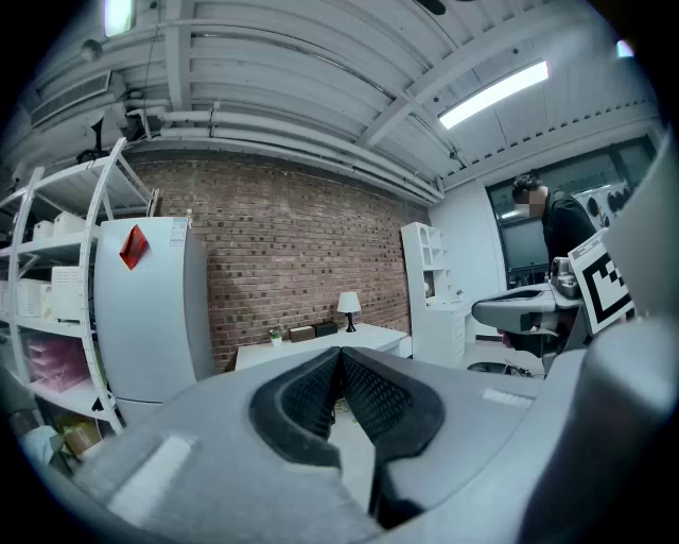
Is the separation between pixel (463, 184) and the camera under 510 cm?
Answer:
Yes.
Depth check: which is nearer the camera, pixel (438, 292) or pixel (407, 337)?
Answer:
Pixel (407, 337).
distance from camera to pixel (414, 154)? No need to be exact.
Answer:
208 cm.
